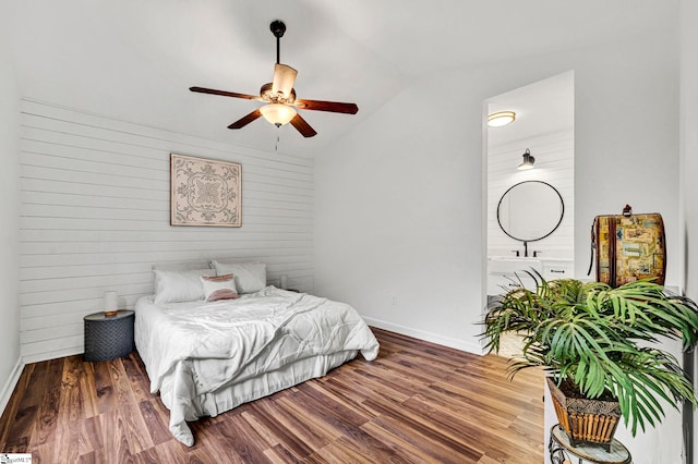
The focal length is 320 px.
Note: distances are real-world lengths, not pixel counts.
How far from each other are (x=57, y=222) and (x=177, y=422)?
2.57 metres

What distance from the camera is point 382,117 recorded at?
4.20 metres

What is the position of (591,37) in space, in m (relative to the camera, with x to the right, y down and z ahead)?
(1.85, -1.49, 2.45)

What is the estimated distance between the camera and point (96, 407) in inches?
91.4

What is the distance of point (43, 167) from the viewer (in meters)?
3.14

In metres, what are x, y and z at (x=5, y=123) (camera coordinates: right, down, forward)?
(-2.58, -0.82, 2.41)

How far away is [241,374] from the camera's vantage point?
2.37m

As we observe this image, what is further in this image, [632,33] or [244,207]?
[244,207]

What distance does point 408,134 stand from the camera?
3.95m

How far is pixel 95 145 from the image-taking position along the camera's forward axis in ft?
11.2

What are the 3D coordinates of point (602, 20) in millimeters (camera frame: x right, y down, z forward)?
(1759, -1471, 2225)

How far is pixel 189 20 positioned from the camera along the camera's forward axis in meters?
2.56

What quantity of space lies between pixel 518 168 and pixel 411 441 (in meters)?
4.20

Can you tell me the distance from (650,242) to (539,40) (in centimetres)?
222

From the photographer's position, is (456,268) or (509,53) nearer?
(509,53)

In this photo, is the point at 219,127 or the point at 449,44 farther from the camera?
the point at 219,127

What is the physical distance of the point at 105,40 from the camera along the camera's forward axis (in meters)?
2.63

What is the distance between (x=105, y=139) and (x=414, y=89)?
11.5ft

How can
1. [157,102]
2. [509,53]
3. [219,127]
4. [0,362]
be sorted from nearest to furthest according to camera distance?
[0,362], [509,53], [157,102], [219,127]

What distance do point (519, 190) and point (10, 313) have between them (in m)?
5.91

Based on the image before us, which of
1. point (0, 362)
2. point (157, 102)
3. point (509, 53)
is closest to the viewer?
point (0, 362)

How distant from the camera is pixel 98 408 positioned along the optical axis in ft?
7.56

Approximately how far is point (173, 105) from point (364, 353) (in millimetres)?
3335
